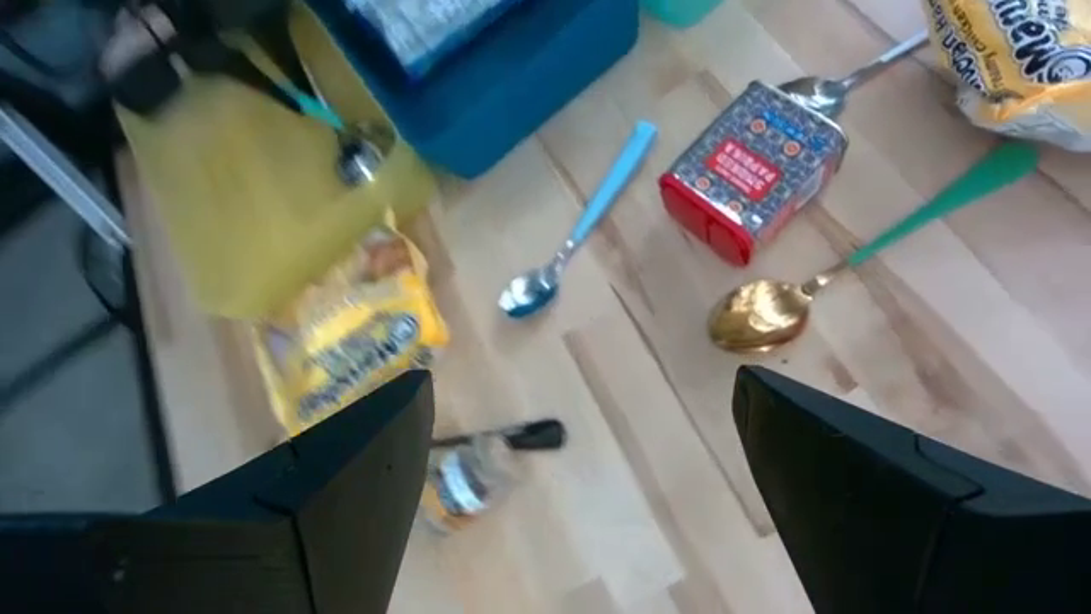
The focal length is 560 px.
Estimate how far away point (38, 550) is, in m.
0.04
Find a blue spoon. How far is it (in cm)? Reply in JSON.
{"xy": [532, 289], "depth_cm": 35.6}
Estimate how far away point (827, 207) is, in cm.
32.5
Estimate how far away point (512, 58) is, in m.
0.43
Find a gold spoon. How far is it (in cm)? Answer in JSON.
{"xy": [759, 316], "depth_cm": 29.6}
